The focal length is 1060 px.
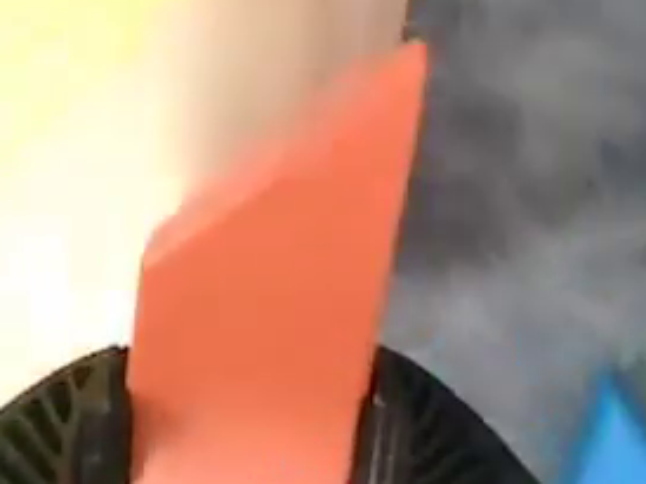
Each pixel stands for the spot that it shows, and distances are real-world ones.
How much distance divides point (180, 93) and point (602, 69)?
0.052 m

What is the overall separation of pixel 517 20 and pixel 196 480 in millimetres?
67

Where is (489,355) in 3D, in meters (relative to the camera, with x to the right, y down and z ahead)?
(0.023, 0.016, 0.148)

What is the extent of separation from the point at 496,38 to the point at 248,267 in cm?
4.6

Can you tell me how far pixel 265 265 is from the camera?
109 millimetres

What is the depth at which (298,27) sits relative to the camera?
0.126 meters

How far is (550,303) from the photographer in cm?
14.4

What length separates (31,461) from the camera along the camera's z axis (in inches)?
4.08

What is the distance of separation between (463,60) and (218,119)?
0.031m

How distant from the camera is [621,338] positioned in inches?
5.74

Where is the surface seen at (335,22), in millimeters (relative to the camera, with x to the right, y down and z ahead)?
(1, -25, 122)

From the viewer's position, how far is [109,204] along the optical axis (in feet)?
0.451

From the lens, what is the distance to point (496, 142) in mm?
136

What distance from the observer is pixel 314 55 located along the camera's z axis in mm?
126

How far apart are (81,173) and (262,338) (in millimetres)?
39

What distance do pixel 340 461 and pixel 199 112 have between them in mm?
46

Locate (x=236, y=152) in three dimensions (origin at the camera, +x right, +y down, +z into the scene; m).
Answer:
(-0.011, -0.011, 0.134)

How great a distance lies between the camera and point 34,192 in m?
0.137
